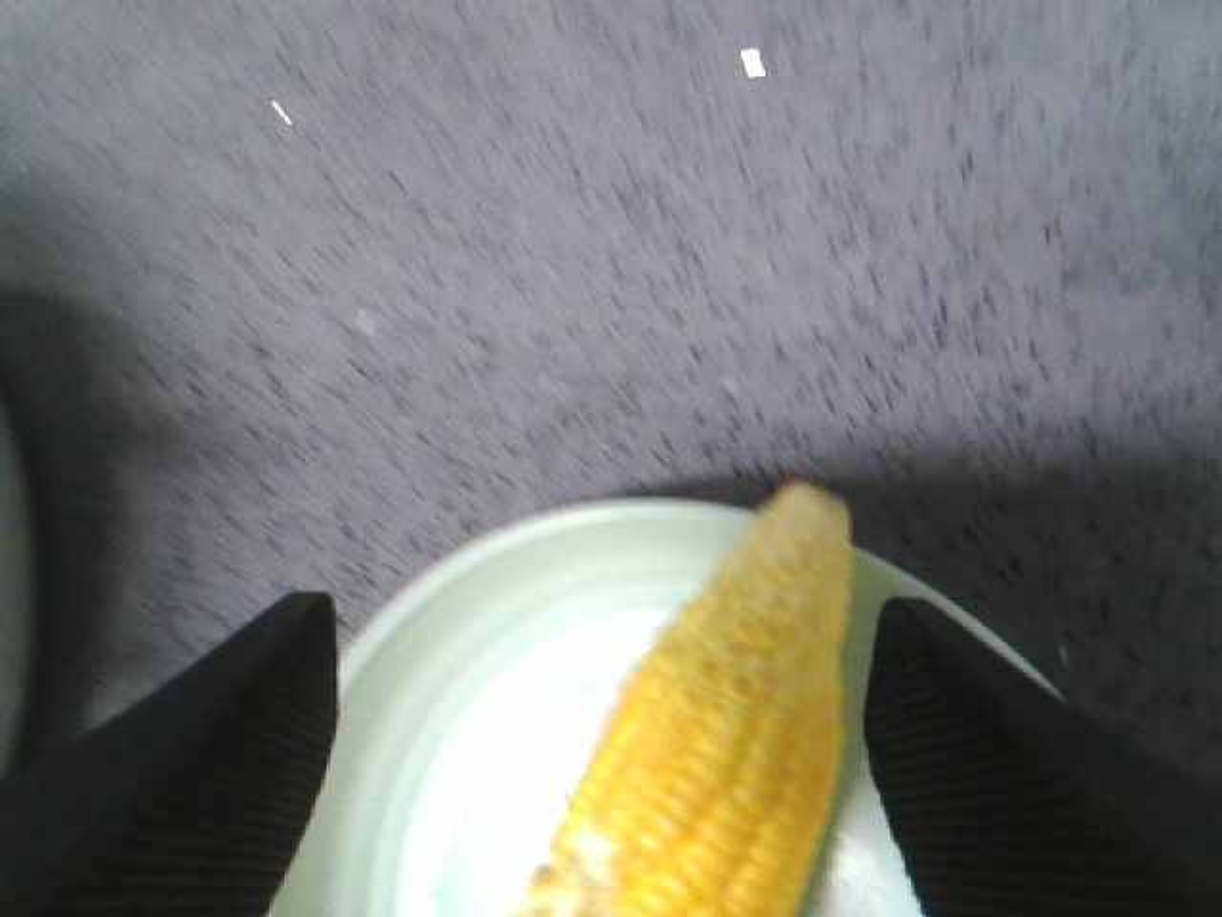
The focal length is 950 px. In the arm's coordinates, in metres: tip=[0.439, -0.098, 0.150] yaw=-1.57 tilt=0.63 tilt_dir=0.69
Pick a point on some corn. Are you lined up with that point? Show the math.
Corn: pixel (701, 801)
Where the gripper would land if it went straight down: (712, 634)
Offset right in the image ≈ 0.000 m
Offset up in the image ≈ -0.025 m
Image right, in the arm's axes = (cos(yaw), sin(yaw)) = (cos(-1.57), sin(-1.57)) = (0.001, -1.000)
Image up, in the arm's axes = (-sin(yaw), cos(yaw)) = (1.000, 0.001)
Move = offset right × image right + offset up × image up = 0.000 × (0.001, -1.000) + (-0.025) × (1.000, 0.001) = (-0.025, 0.000) m
New position = tip + move = (0.439, -0.098) + (-0.025, 0.000) = (0.414, -0.098) m
Distance to move = √((-0.025)² + 0.000²) = 0.025 m
Lined up (within 0.02 m)? 0.025 ≥ 0.02, so no
